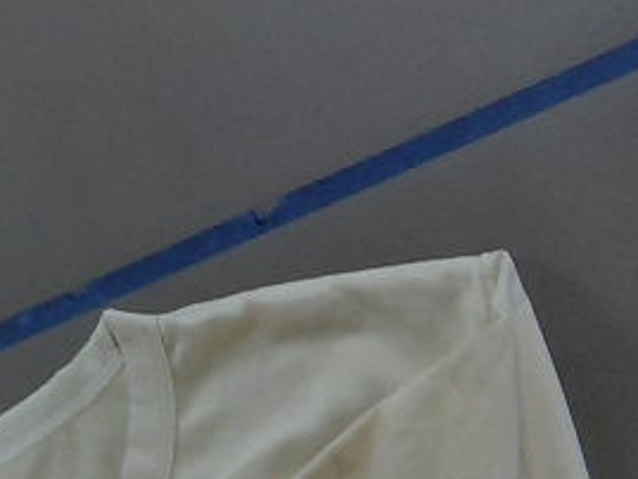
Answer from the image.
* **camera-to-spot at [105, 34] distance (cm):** 41.4
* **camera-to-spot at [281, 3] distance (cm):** 39.9
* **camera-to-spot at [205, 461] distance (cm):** 37.6
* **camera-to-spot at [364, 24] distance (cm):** 39.0
